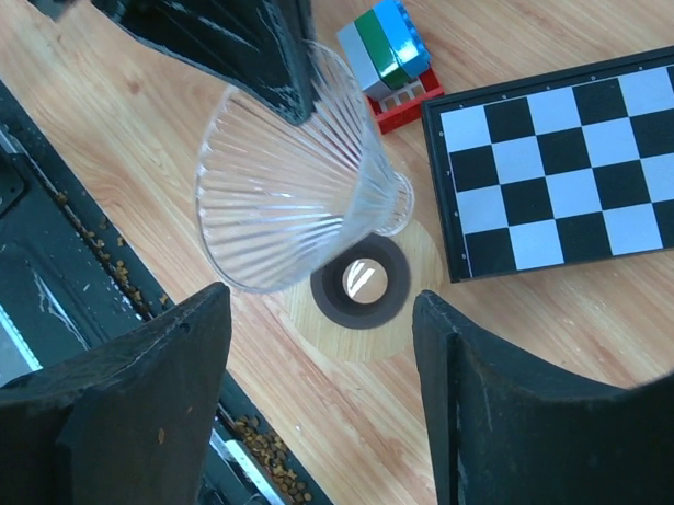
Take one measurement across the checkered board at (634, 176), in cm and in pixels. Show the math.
Physical span ≈ 15.7 cm
Edges: (614, 60), (647, 251)
Span in pixels = √((647 − 614)² + (251 − 60)²) = 194 px
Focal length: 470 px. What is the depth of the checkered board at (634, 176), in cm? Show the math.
Distance from the camera = focal length × physical span ÷ span in pixels = 470 × 15.7 ÷ 194 = 38.0 cm
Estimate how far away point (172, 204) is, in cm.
48.9
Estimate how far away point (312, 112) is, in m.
0.196
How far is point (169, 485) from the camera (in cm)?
9.5
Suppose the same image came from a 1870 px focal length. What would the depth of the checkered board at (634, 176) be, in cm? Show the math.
Distance from the camera = focal length × physical span ÷ span in pixels = 1870 × 15.7 ÷ 194 = 151.3 cm
